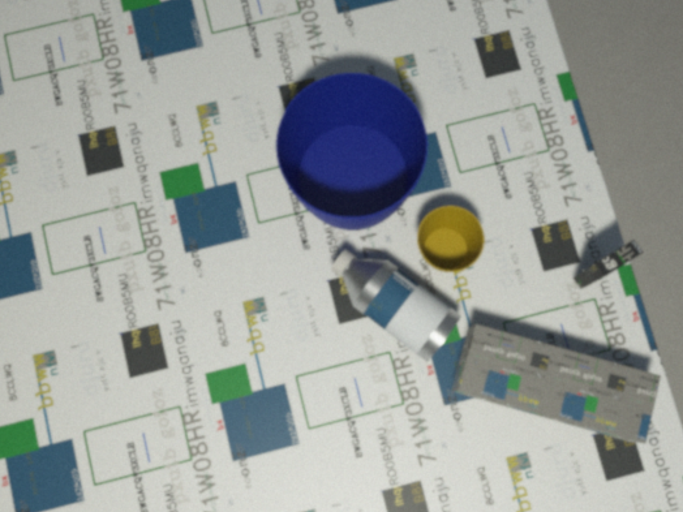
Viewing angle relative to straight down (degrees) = 11
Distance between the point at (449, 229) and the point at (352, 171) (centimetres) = 13.4
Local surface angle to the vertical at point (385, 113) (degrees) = 8
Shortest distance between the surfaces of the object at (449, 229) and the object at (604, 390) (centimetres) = 5.9
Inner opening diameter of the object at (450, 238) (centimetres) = 7.1
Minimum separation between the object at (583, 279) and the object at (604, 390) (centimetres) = 8.0
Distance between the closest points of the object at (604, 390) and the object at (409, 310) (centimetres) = 1.6
